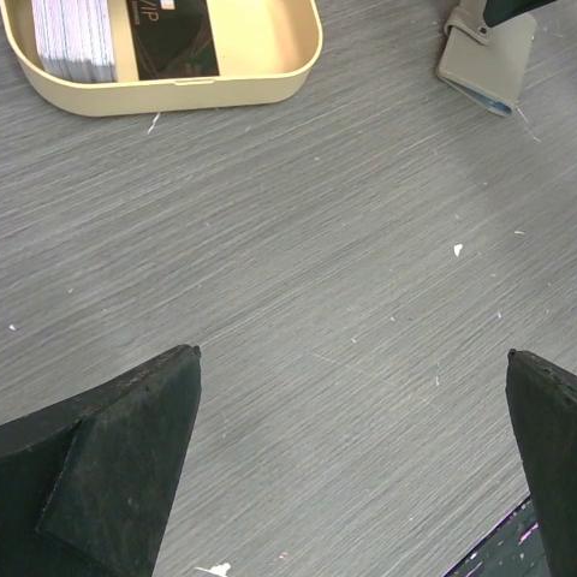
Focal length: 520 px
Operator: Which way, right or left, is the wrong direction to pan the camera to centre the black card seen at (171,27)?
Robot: right
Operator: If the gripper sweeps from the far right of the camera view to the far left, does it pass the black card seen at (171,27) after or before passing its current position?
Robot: after
